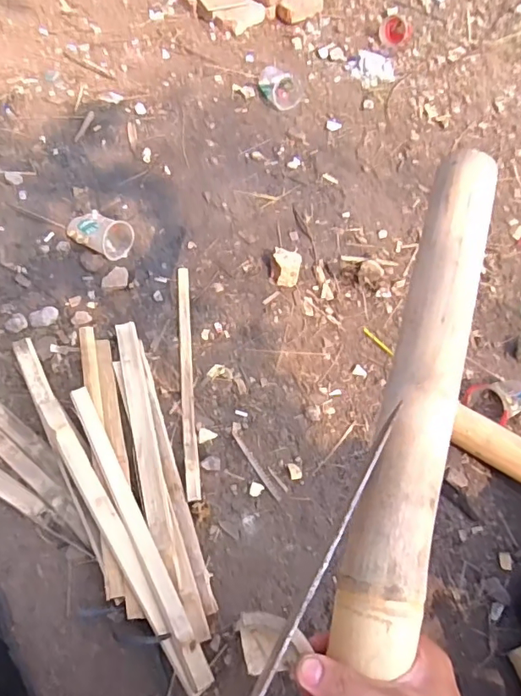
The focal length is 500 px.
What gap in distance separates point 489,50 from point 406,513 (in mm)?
2085

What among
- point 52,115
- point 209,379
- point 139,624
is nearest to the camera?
point 139,624

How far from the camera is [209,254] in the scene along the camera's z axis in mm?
1210

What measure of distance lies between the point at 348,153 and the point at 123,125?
65.6 cm

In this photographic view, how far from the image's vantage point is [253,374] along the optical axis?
3.403ft

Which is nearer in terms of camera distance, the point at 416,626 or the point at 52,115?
the point at 416,626

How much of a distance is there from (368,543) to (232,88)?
1.57 m

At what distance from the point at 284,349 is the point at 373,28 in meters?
1.47

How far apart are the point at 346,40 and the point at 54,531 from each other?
1829 mm

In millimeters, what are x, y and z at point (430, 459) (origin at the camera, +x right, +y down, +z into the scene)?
(127, 84, 378)

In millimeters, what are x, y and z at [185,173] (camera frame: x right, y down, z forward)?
(-201, -470, 1354)

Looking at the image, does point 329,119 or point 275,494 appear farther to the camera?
point 329,119

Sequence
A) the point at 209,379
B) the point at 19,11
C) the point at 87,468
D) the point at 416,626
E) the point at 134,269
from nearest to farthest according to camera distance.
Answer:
the point at 416,626 → the point at 87,468 → the point at 209,379 → the point at 134,269 → the point at 19,11

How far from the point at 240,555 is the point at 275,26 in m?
1.78

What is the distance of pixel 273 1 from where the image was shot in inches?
72.01

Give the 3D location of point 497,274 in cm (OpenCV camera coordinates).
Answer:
(58.3, -18.0, 123.6)

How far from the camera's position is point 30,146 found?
1380 millimetres

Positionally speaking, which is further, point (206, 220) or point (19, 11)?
point (19, 11)

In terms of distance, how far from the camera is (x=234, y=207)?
4.256 feet

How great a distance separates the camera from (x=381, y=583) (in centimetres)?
34.1

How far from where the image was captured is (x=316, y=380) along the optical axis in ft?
3.42

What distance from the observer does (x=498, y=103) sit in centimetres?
164.6

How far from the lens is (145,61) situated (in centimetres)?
164.6
